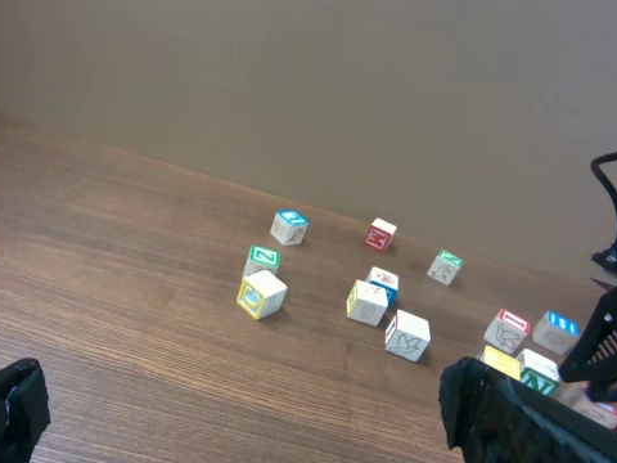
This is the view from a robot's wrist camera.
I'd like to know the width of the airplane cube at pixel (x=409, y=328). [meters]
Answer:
0.036
